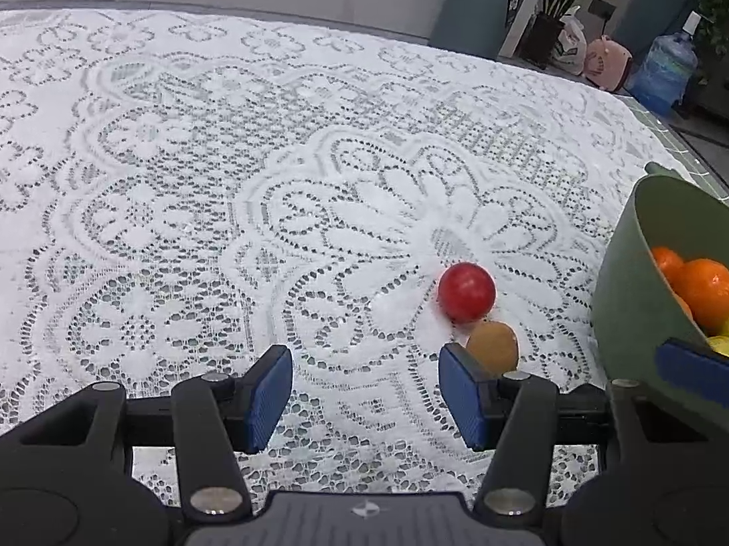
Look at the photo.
1. Pushing it toward the image centre, which direction does the green bowl near <635, 308> go: left or right?
left
2. Would tapping the green bowl near <635, 308> from the left move it closer to the middle of the image?
no
